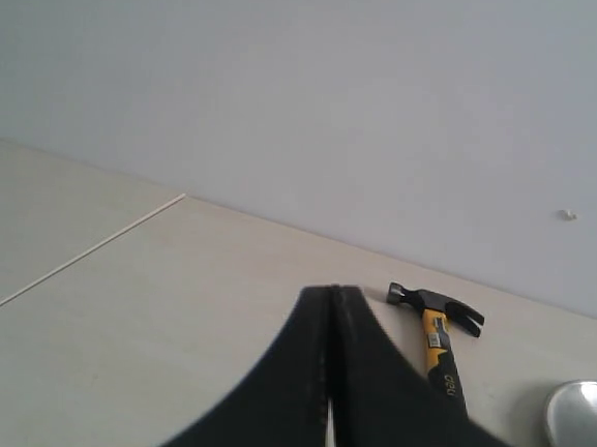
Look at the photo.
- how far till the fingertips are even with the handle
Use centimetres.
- 27.6 cm
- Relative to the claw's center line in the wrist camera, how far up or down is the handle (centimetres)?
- down: 24.6 cm
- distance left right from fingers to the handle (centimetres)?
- right: 10.1 cm
